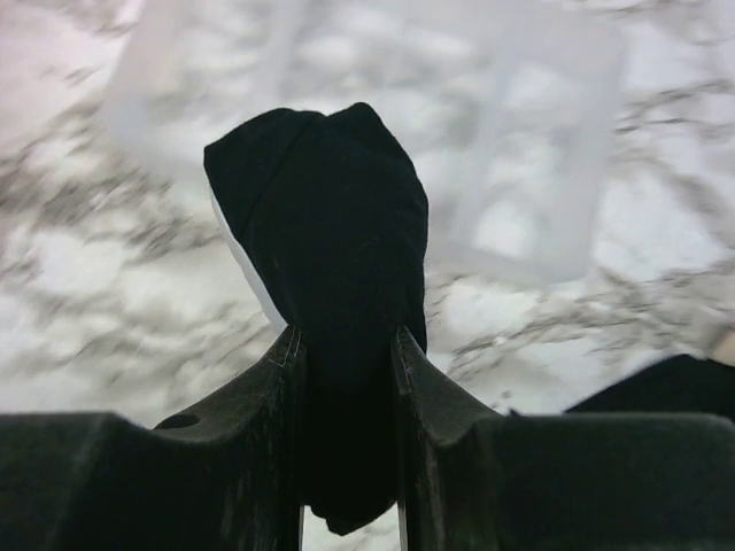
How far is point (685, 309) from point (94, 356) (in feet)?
1.341

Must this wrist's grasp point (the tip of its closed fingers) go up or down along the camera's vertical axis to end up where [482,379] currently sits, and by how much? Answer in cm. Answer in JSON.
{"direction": "down", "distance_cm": 4.9}

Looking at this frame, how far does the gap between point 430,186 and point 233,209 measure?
0.659 ft

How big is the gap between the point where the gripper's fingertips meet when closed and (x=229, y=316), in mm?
163

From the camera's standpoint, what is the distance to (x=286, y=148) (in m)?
0.142

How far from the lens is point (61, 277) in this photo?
0.277 m

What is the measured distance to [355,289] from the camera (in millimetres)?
128

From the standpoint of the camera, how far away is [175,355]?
0.920ft

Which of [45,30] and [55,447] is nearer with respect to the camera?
[55,447]

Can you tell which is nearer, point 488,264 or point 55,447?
point 55,447

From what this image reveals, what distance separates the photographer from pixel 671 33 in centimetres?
36.1

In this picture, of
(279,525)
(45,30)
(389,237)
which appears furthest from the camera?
(45,30)

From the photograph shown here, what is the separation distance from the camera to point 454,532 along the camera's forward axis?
4.7 cm

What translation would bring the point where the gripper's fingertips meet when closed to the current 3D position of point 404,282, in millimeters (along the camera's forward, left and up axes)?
(-16, -16, 18)

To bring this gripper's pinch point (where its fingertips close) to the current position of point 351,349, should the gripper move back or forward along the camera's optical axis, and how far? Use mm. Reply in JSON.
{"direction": "back", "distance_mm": 23}

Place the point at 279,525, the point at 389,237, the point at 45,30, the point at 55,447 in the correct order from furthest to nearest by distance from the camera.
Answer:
the point at 45,30 → the point at 389,237 → the point at 279,525 → the point at 55,447

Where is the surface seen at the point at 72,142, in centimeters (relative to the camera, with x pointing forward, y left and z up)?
(28.7, 19.3, 8.8)

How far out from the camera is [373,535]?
0.930ft

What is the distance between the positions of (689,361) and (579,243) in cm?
11.2

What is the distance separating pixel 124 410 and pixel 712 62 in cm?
50.8

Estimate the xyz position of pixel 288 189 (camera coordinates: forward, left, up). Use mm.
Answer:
(137, 25, 27)

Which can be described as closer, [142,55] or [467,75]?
[142,55]

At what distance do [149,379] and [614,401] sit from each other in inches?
12.19

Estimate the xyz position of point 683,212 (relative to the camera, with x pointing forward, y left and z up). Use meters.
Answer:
(0.342, -0.240, 0.051)

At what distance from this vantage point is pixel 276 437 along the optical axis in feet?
0.268

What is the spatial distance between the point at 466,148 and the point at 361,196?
212 millimetres

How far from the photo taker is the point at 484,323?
31.0cm
